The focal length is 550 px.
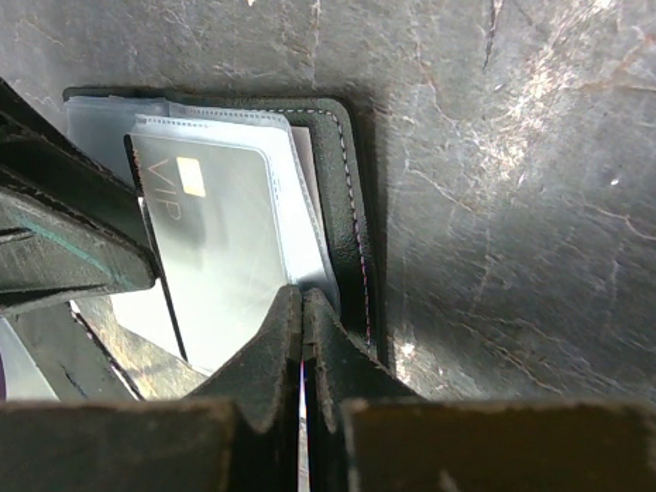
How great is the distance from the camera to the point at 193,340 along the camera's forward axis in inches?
7.61

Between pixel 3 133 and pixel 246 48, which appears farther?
pixel 3 133

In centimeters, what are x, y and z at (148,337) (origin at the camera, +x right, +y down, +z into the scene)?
(-7.4, 3.8, 22.5)

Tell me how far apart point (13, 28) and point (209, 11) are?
0.507 feet

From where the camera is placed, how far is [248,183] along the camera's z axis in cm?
14.1

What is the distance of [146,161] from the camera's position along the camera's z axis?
6.65 inches

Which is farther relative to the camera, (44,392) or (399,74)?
(44,392)

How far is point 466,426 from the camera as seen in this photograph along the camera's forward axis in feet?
0.11

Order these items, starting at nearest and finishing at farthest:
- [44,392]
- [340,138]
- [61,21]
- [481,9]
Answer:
[481,9], [340,138], [61,21], [44,392]

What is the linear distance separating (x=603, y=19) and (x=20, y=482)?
0.308 feet

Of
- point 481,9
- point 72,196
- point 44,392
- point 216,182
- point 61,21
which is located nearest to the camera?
point 481,9

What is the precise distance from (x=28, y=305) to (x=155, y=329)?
0.06 m

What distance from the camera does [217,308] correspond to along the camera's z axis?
0.17 m

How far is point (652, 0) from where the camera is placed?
80mm

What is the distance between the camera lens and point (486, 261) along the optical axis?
4.49 inches

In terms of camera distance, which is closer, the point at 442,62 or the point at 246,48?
the point at 442,62

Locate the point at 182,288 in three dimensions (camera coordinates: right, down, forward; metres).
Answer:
(-0.049, 0.014, 0.184)

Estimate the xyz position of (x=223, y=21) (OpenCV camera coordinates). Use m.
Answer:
(-0.028, -0.060, 0.145)

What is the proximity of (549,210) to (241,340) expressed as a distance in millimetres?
106

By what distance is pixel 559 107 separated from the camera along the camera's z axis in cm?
9.4

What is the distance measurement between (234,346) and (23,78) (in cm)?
18.2

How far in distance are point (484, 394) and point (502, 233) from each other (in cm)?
4.0

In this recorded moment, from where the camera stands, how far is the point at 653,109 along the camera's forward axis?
0.08m
